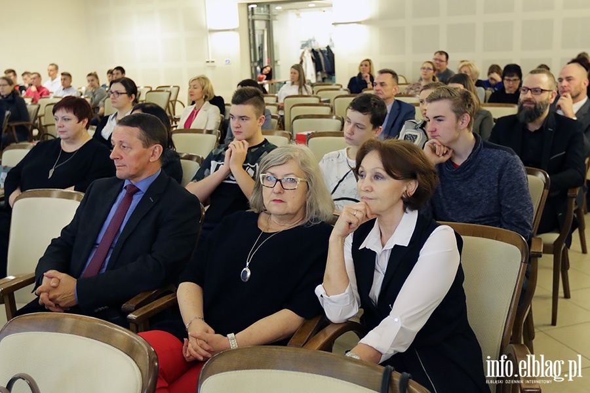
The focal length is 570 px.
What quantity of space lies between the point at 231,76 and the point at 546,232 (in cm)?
1131

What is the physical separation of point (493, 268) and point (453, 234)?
0.27 metres

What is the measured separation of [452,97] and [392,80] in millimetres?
2666

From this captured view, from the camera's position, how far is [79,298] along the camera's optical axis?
2336 mm

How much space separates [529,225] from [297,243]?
108cm

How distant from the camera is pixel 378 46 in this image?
1215 cm

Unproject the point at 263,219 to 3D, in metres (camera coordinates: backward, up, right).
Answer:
(-2.28, -0.09, -0.13)

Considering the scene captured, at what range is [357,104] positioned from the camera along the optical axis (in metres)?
3.13

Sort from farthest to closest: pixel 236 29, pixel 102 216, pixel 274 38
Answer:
pixel 274 38 > pixel 236 29 > pixel 102 216

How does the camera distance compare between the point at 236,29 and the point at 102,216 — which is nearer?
the point at 102,216

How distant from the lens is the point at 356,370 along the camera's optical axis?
1132mm

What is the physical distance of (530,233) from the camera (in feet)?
8.30

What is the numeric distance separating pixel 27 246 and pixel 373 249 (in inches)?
70.3

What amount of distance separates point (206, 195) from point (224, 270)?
3.56ft

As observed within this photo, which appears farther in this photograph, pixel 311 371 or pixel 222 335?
pixel 222 335

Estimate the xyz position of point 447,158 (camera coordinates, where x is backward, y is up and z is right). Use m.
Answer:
(-2.59, 0.17, 0.69)

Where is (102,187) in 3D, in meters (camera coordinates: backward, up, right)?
(-2.62, 0.04, -0.88)

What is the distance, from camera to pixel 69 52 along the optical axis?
14.9 m

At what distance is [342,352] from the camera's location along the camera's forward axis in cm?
258

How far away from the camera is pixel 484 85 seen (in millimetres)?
9383

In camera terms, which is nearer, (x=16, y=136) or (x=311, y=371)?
(x=311, y=371)

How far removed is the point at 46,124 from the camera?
8086 millimetres

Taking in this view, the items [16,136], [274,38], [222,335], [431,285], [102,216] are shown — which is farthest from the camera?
[274,38]
